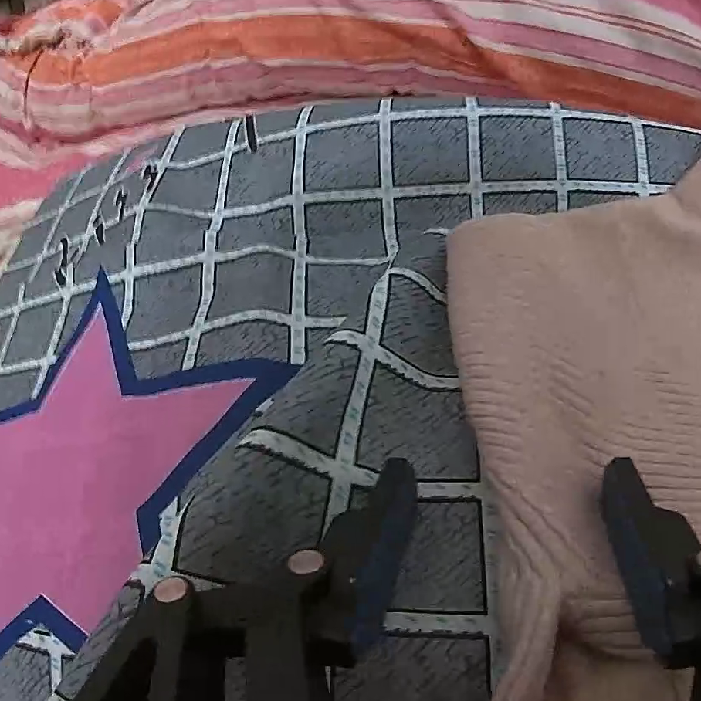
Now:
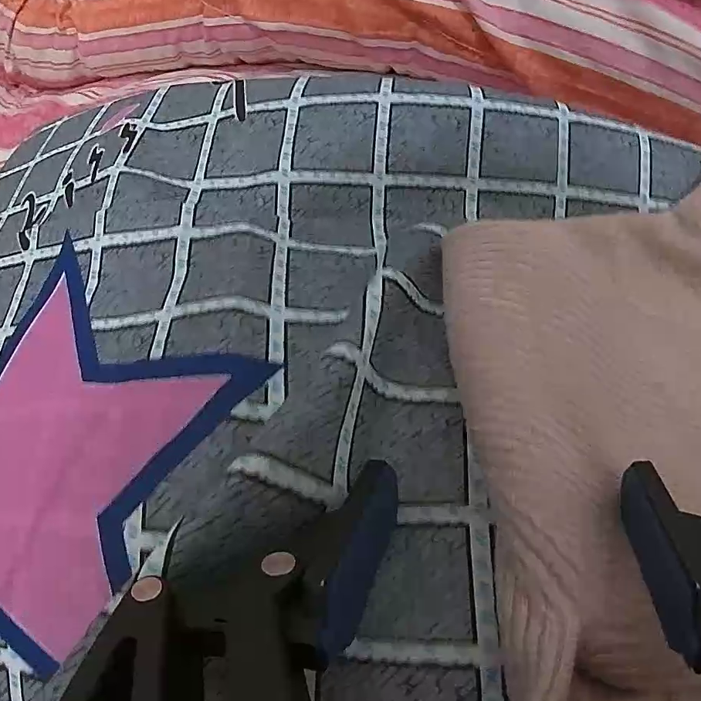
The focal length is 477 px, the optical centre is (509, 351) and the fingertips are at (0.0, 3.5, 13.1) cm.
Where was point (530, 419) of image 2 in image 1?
[523, 406]
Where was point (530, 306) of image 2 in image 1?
[527, 299]
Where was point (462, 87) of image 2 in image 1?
[459, 99]
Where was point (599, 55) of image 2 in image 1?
[586, 52]
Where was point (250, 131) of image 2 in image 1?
[263, 161]
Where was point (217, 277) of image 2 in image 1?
[241, 294]
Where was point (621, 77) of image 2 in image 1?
[610, 71]
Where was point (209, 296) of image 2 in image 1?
[234, 310]
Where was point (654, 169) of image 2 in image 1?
[650, 155]
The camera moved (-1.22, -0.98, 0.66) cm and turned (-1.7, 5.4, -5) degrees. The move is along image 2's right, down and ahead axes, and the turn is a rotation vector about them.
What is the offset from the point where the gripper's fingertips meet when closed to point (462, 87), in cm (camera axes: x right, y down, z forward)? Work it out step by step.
Match in image 1: (459, 99)
Lens distortion: too large to triangulate
Depth ~ 20.1 cm
Right of the camera ~ -2.2 cm
Down from the camera ~ -12.5 cm
Offset = (right, down, depth) - fingertips = (-2.2, -12.5, 20.1) - (0.0, 3.5, 13.1) = (-2.2, -16.0, 7.0) cm
Between the fingers? no
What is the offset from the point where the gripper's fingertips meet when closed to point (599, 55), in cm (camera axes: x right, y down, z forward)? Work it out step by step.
Match in image 1: (586, 52)
Lens distortion: too large to triangulate
Depth ~ 23.4 cm
Right of the camera ~ 5.2 cm
Down from the camera ~ -17.2 cm
Offset = (right, down, depth) - fingertips = (5.2, -17.2, 23.4) - (0.0, 3.5, 13.1) = (5.2, -20.7, 10.3) cm
Between the fingers? no
